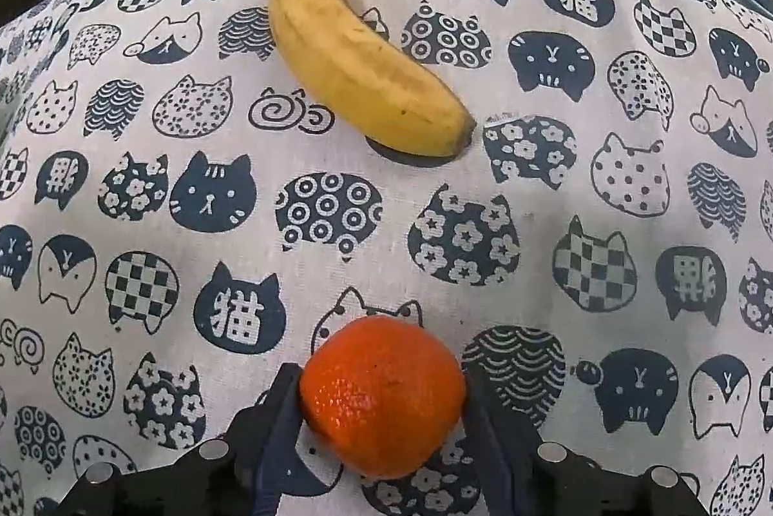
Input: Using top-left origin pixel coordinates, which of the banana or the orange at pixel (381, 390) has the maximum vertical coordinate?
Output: the orange
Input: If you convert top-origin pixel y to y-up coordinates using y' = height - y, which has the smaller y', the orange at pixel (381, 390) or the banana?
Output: the orange
